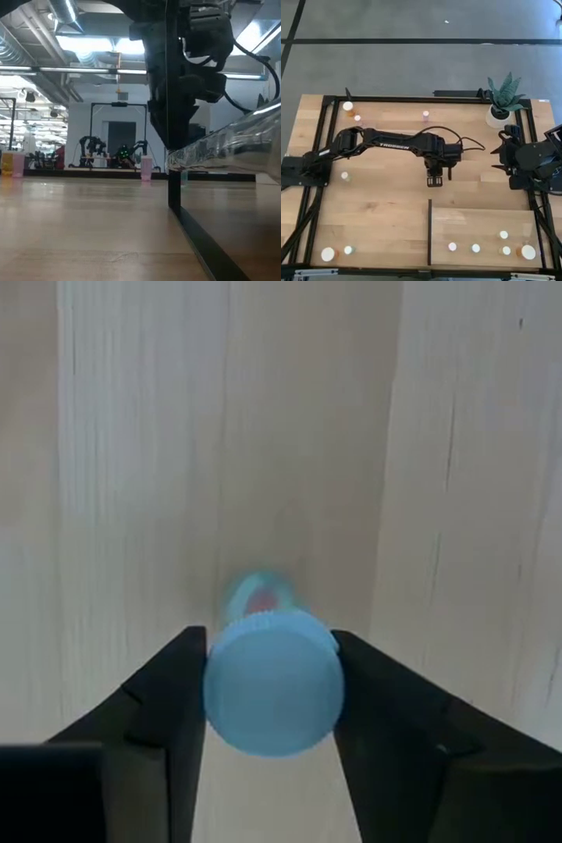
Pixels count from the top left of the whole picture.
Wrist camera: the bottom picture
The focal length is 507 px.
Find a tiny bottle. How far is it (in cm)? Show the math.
Position in the image: (269, 690)
Endpoints: (207, 663), (340, 663)
Size in the image = 340 − 207 = 133 px
Real size ≈ 2.3 cm
Depth = focal length × real size / size in the image = 507 × 2.3 / 133 = 8.8 cm
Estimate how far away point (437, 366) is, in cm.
13.8
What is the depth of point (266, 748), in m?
0.09
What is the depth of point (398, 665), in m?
0.09
